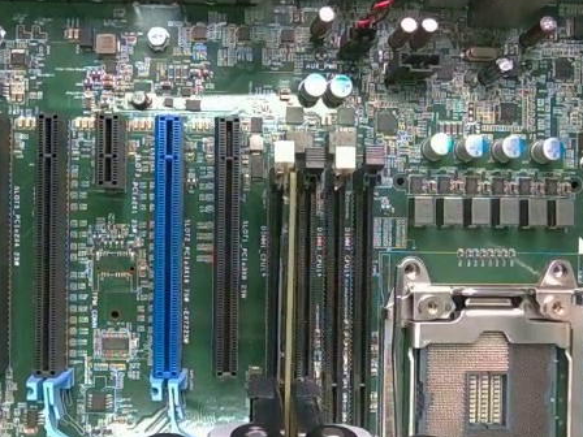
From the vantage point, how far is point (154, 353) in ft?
0.56

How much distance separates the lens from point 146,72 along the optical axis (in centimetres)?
18.2

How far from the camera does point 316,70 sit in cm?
19.0

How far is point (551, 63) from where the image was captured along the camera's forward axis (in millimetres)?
202

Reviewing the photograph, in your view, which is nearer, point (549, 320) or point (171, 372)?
point (171, 372)

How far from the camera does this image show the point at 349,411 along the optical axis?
0.610 ft

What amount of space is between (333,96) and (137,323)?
10.7cm

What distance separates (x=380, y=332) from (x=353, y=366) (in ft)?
0.05

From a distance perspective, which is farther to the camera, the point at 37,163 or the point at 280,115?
the point at 280,115

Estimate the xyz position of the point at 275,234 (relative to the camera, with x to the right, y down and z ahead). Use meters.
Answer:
(-0.006, 0.006, 0.184)

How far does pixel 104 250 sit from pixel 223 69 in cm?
7.8

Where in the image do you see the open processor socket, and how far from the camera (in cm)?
(487, 381), 19.3 cm

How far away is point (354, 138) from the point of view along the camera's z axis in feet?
0.61

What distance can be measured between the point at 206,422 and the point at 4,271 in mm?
90

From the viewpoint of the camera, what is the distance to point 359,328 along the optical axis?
18.7cm

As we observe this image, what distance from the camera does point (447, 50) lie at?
19.7 centimetres

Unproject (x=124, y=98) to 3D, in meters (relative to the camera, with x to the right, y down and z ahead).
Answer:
(-0.060, -0.043, 0.181)

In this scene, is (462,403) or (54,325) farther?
(462,403)
